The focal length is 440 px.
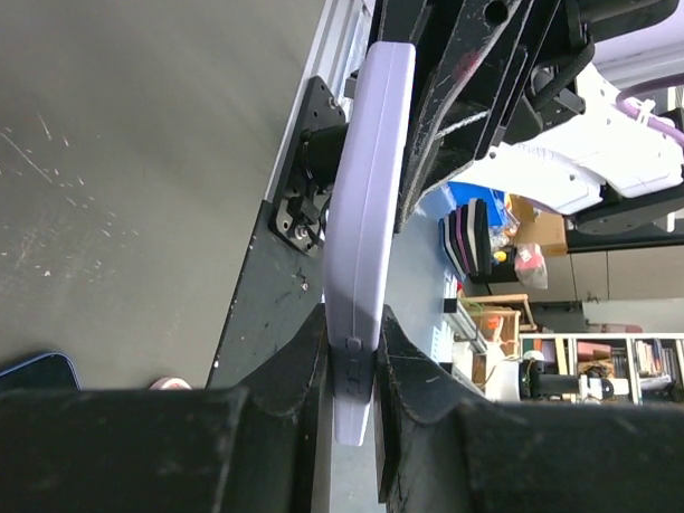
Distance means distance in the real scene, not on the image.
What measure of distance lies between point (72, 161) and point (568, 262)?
4.396 meters

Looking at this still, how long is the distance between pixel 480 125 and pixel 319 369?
0.462 ft

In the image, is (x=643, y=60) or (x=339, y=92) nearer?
(x=339, y=92)

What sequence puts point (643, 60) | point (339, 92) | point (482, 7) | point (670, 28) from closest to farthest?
point (482, 7) < point (339, 92) < point (670, 28) < point (643, 60)

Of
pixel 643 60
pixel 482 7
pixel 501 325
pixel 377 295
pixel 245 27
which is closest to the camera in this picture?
pixel 377 295

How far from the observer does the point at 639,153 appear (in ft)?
1.197

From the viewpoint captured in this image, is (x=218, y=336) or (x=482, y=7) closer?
(x=482, y=7)

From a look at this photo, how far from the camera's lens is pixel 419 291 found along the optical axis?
0.730 metres

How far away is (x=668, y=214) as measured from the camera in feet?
1.386

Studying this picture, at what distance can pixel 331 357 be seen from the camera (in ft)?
0.338

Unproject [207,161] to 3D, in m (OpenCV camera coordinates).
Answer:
(-0.106, -0.075, 0.346)

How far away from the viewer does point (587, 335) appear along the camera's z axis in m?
3.782

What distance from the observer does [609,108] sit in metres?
0.338

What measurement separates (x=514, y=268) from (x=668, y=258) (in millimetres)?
1253

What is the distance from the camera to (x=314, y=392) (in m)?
0.077

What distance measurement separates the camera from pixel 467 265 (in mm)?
852

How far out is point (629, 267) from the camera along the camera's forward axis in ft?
12.404

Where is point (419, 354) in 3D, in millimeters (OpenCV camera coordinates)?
(17, 22, 97)

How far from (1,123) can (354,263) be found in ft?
0.778

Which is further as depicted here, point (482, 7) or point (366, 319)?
point (482, 7)

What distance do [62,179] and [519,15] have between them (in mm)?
245

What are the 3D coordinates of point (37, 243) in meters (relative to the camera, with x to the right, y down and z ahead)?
(-0.162, -0.007, 0.233)

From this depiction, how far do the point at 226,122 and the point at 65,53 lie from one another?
13.0cm
